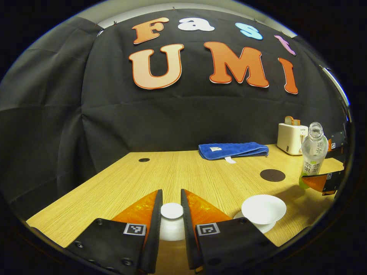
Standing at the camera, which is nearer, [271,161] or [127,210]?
[127,210]

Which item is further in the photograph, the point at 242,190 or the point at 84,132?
the point at 84,132

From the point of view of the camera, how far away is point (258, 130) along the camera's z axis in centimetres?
62.1

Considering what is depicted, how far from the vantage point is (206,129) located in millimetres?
650

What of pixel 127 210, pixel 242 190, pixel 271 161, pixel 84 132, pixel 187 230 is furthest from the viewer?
pixel 84 132

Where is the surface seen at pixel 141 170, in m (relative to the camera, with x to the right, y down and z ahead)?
(-0.164, 0.150, 0.448)

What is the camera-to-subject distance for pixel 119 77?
0.57 meters

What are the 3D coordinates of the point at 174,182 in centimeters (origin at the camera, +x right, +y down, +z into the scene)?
(-2.7, 16.1, 36.5)

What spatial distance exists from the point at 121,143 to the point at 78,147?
262mm

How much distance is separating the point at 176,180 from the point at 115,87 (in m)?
0.65

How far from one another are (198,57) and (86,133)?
79.8 centimetres

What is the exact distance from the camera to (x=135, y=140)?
68.1 cm

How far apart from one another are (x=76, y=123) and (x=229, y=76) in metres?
0.87

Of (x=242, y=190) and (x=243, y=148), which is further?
(x=243, y=148)

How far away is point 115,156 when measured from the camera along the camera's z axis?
0.66m

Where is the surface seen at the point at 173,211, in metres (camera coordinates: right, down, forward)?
(-0.008, 0.081, 0.098)

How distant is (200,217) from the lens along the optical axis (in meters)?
0.08

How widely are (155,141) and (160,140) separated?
34 millimetres

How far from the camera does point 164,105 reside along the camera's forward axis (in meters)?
0.62

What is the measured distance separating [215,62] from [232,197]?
679 mm

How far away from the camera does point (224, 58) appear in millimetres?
509

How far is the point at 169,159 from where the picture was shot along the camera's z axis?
1.907 ft

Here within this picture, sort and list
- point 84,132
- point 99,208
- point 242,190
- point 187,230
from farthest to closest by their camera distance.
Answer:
point 84,132 > point 242,190 > point 99,208 > point 187,230
